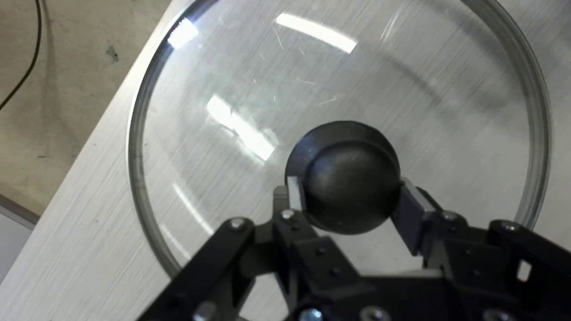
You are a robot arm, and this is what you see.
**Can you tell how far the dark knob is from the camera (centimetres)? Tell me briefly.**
The dark knob has a depth from the camera of 14.5 cm.

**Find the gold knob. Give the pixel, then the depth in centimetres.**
There isn't a gold knob in this view.

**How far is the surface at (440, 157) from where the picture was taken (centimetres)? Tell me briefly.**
From where the picture was taken, the surface at (440, 157) is about 26.5 cm away.

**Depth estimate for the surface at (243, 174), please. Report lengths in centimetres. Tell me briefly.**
From where the picture was taken, the surface at (243, 174) is about 26.8 cm away.

